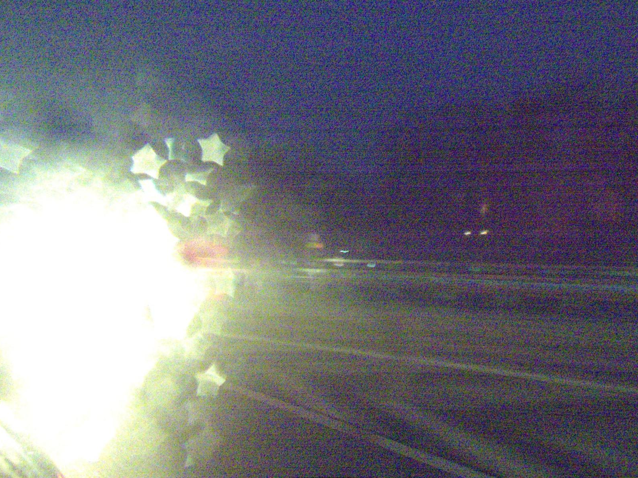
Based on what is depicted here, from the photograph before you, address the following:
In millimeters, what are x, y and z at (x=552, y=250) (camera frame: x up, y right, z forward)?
(-918, 19024, 31675)

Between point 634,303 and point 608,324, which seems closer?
point 608,324

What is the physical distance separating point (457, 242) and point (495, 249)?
7323mm

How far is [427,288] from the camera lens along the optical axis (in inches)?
547

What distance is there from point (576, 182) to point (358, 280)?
32.1 meters

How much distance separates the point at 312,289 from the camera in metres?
17.1

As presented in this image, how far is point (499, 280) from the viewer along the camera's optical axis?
1292 cm

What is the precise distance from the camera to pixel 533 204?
121ft

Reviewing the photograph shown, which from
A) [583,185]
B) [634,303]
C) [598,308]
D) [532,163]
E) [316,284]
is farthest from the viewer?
[532,163]

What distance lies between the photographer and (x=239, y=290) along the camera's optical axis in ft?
58.2

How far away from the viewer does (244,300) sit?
13.5 metres

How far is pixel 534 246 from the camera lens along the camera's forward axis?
108 ft

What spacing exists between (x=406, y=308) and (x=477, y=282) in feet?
9.37

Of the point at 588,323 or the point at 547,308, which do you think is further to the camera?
the point at 547,308

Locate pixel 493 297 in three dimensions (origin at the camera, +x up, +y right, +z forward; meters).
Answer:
(-1.87, 5.72, 12.86)

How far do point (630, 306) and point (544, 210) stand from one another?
32013 millimetres

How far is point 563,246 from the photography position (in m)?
32.4

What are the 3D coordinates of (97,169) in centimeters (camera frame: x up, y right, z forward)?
(1166, -3831, 7014)

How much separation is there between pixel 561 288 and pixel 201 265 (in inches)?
681

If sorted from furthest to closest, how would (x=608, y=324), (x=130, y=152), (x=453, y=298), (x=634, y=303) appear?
1. (x=130, y=152)
2. (x=453, y=298)
3. (x=634, y=303)
4. (x=608, y=324)

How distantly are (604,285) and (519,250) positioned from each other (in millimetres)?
24125

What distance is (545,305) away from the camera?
40.6 ft

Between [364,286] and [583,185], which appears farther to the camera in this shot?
[583,185]
